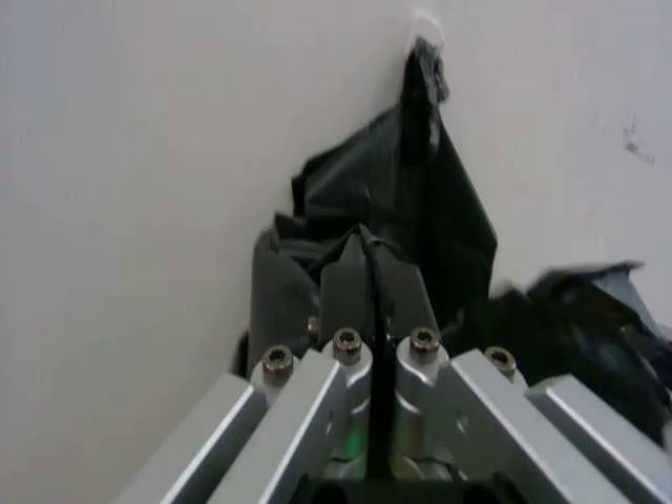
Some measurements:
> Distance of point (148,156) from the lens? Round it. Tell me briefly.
Measured from the camera, point (148,156) is 0.35m away.
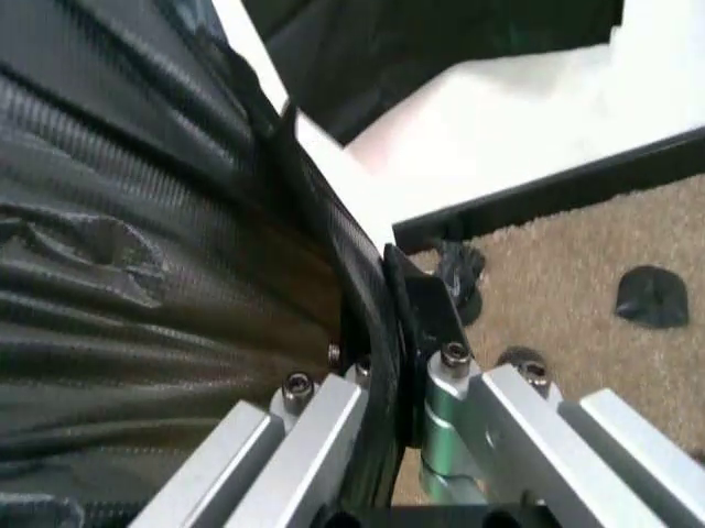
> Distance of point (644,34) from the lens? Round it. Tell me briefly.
Measured from the camera, point (644,34) is 0.35m away.
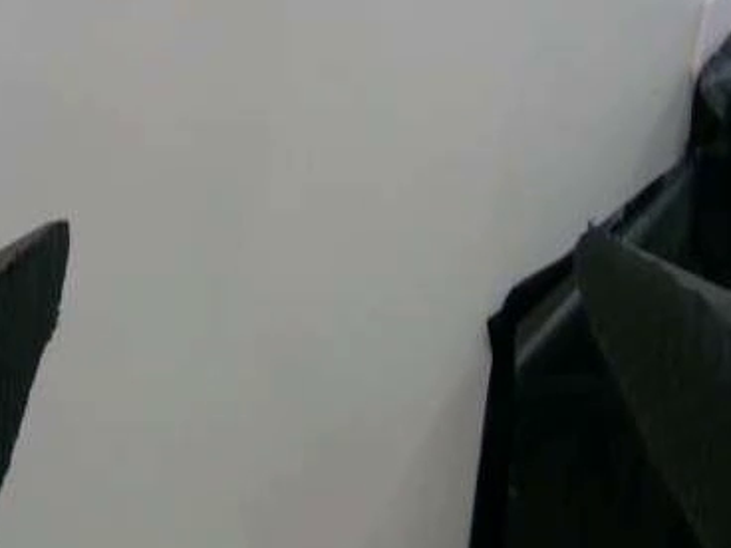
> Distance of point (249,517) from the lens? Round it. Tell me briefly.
Measured from the camera, point (249,517) is 0.48m away.
